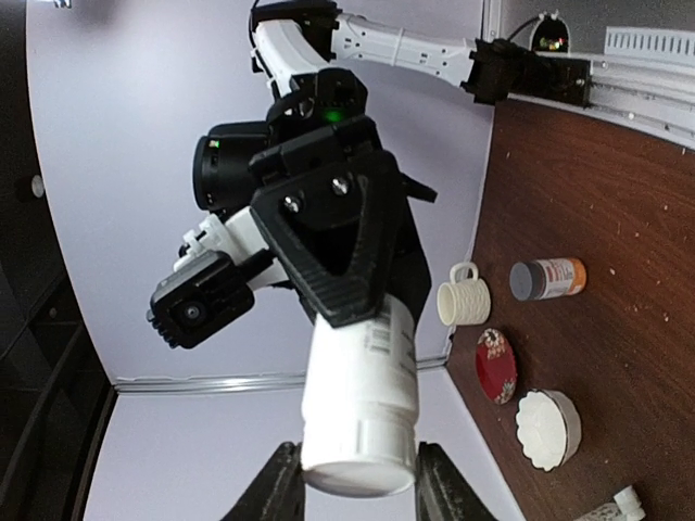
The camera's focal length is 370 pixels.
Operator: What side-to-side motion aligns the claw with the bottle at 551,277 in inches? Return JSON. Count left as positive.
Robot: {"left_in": -9.8}
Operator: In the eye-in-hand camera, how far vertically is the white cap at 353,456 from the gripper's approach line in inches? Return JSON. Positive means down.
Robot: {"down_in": -0.8}
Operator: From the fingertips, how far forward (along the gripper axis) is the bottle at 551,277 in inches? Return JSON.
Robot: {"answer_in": 13.1}
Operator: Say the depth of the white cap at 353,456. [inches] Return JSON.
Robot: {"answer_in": 2.9}
